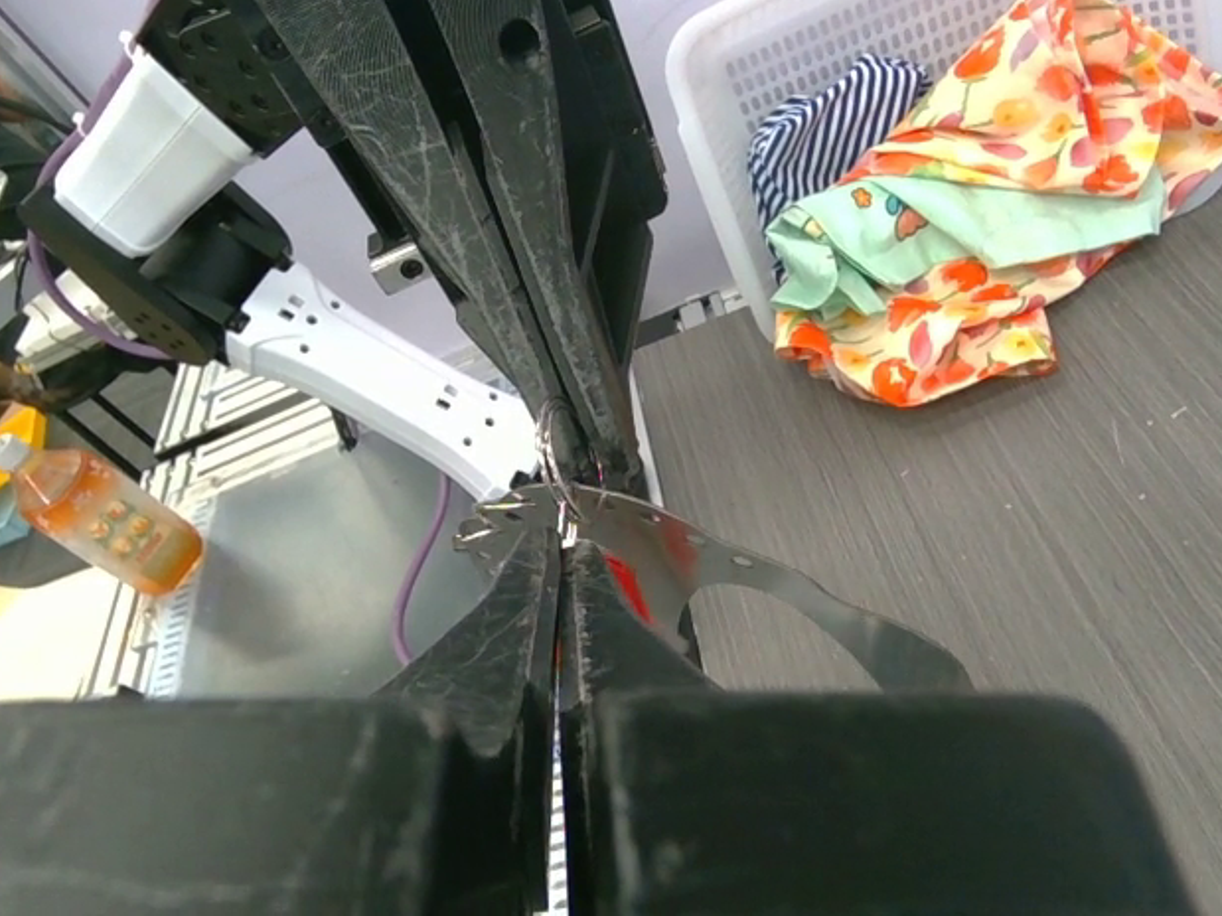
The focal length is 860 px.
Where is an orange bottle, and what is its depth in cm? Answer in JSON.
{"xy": [83, 502], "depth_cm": 73.6}
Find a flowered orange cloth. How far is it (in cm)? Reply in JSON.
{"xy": [1076, 105], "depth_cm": 55.3}
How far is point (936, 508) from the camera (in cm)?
55.9
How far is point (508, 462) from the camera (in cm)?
51.1
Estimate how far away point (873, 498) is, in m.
0.582
